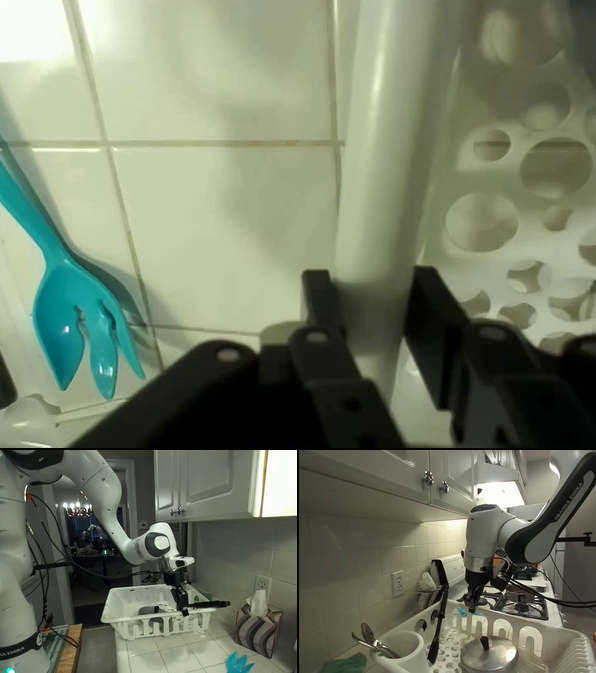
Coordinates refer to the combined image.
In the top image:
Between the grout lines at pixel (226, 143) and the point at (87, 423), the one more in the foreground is the grout lines at pixel (226, 143).
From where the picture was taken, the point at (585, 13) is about 216 millimetres away.
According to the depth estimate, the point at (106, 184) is 311 millimetres from the camera.
